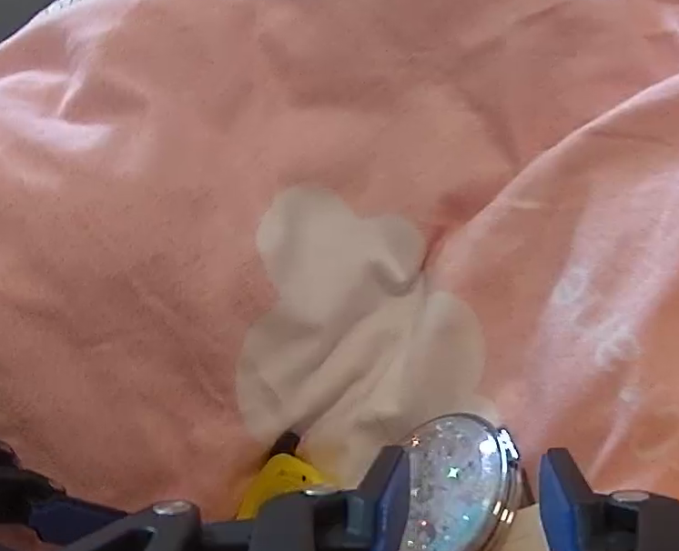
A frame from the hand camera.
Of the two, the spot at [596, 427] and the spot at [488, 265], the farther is the spot at [488, 265].
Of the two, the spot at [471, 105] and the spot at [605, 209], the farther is the spot at [471, 105].
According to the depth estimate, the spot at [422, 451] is 0.253 metres from the camera.
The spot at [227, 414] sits 0.264 metres from the camera.
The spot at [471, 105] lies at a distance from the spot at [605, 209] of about 0.081 metres.
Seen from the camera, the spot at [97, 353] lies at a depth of 0.249 metres.
